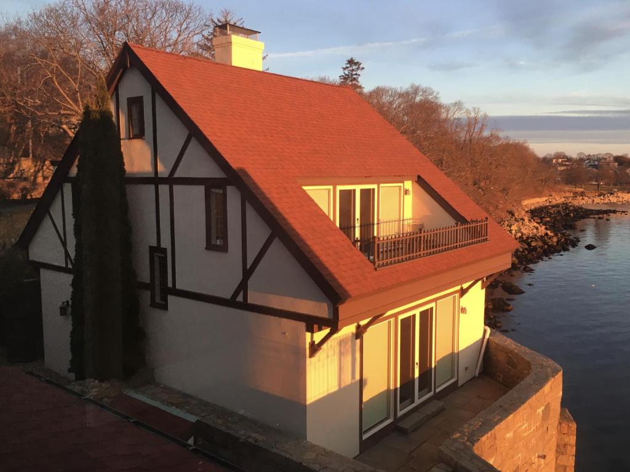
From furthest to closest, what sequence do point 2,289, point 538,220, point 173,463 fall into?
point 538,220 > point 2,289 > point 173,463

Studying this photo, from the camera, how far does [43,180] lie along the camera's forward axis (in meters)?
33.4

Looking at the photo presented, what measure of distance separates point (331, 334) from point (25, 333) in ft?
36.2

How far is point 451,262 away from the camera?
10.7 metres

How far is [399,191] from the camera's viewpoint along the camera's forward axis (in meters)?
13.1

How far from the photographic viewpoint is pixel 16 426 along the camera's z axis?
6723mm

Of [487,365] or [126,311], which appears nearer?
[126,311]

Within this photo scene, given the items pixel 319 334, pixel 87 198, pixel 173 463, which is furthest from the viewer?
pixel 87 198

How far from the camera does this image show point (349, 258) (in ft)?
28.3

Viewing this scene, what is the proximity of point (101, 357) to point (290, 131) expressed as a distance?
6290 mm

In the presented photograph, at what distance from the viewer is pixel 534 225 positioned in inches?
2163

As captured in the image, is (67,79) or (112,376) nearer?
(112,376)

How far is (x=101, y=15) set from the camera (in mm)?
26859

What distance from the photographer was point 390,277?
8.98 meters

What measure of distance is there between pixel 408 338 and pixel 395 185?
3.91m

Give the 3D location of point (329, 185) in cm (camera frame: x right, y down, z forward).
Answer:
(30, -106, 1108)

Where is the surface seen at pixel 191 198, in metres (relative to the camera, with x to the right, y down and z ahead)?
(-2.40, -0.74, 10.30)

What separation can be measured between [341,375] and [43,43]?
83.5 ft

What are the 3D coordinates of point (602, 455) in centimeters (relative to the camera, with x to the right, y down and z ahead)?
(892, 682, 1647)

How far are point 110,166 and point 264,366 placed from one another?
5531 mm

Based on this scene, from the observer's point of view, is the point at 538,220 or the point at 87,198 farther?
the point at 538,220

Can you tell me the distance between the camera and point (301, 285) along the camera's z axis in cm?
830

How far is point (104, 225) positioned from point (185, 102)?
3.18 m
